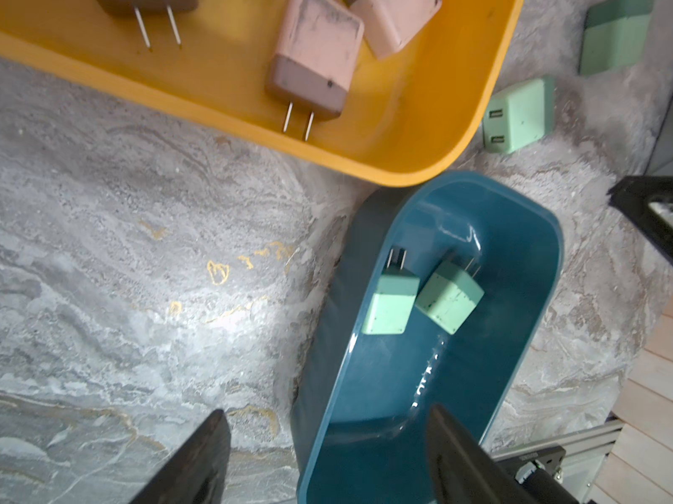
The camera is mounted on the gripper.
Input: Guess how far point (489, 79) is from the lens. Measure in centimeters.
Output: 14.3cm.
Input: Which is the more faraway one, point (452, 365) or point (38, 113)?
Output: Point (452, 365).
Input: How far is point (611, 141) away from point (452, 365) in centimeters?
Output: 27.1cm.
Input: Estimate the distance that separates point (131, 483) and point (589, 20). Measure in centimeters.
Output: 48.7cm.
Input: If I'm looking through this camera, how far away is point (637, 390) in centimeters?
Output: 56.0cm.
Input: How far from the camera would you say point (611, 141) is in centimeters?
Output: 29.9cm.
Input: So how far away from us is point (131, 483) in this picture in centimeters?
Output: 19.5cm.
Input: Find the depth of point (589, 20). Measure in centimeters.
Output: 23.9cm.
